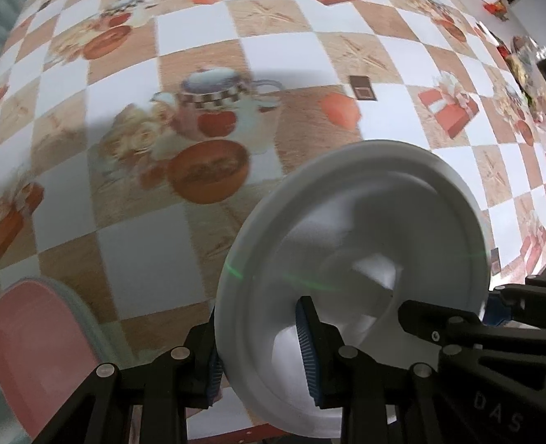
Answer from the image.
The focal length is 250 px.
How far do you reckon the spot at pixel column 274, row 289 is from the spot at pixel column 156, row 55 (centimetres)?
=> 17.7 centimetres
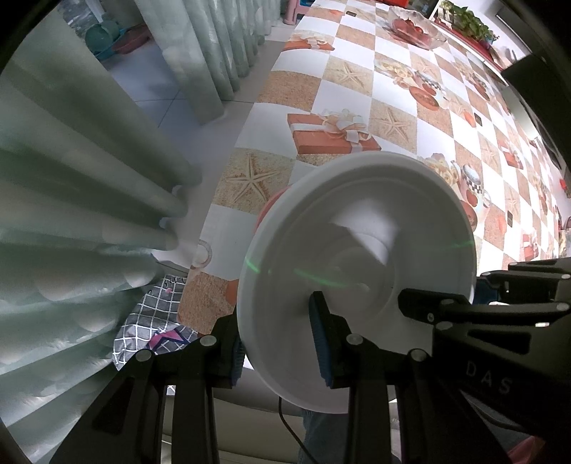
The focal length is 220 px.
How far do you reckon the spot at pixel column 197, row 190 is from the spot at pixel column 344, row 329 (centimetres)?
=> 81.9 centimetres
